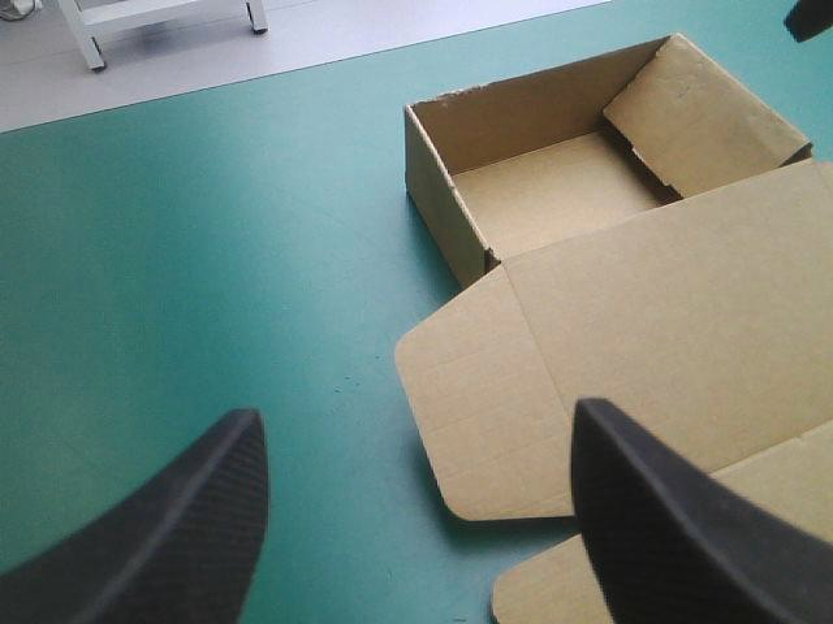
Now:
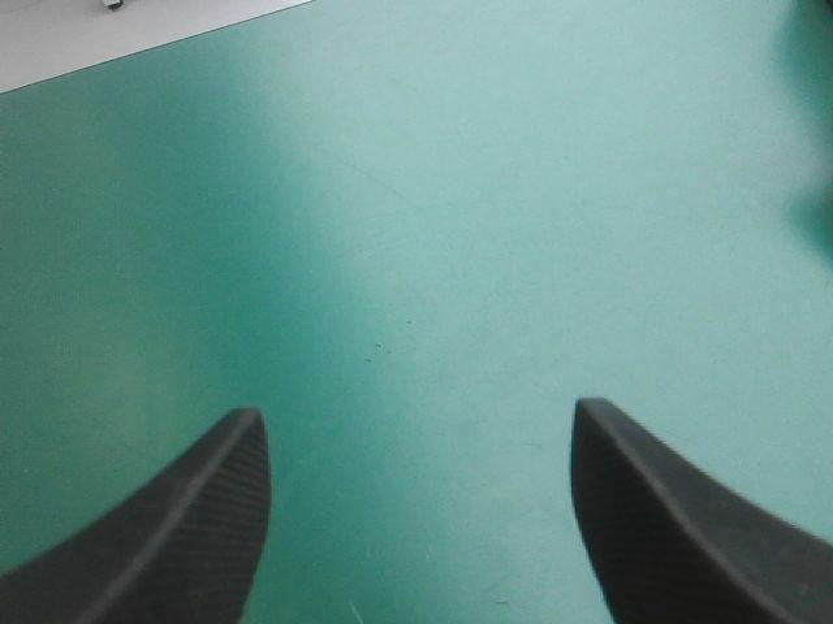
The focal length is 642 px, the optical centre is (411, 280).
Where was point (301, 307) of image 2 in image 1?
[274, 340]
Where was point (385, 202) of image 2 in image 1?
[358, 246]
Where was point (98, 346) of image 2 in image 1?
[73, 374]
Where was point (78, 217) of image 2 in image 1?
[61, 253]
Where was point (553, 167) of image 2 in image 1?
[512, 220]
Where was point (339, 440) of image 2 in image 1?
[306, 465]
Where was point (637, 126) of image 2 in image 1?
[587, 188]
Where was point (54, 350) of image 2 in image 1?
[28, 377]
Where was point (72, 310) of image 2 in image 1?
[49, 339]
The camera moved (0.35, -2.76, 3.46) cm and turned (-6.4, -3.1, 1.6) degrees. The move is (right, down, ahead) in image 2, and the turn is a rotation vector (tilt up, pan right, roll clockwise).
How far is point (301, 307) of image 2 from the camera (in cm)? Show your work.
In image 1: (274, 340)
Lens distortion: small
With the camera's turn undone = (274, 340) rotated by (6.4, 3.1, -1.6) degrees = (311, 271)
Disparity in y = 271 - 307 = -36 px
Pixels from centre = 271 - 280 = -9 px
Depth = (focal length · move down - pixels from centre · move ahead) / disparity = (642 · (-2.76) - (-9) · 3.46) / (-36) = (-1771.92 - (-31.14)) / (-36) = -1740.78 / (-36) = 48.4 cm
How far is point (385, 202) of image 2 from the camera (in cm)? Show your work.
In image 1: (358, 246)
Lens distortion: small
With the camera's turn undone = (358, 246) rotated by (6.4, 3.1, -1.6) degrees = (391, 175)
Disparity in y = 175 - 202 = -27 px
Pixels from centre = 175 - 280 = -105 px
Depth = (focal length · move down - pixels from centre · move ahead) / disparity = (642 · (-2.76) - (-105) · 3.46) / (-27) = (-1771.92 - (-363.3)) / (-27) = -1408.62 / (-27) = 52.2 cm
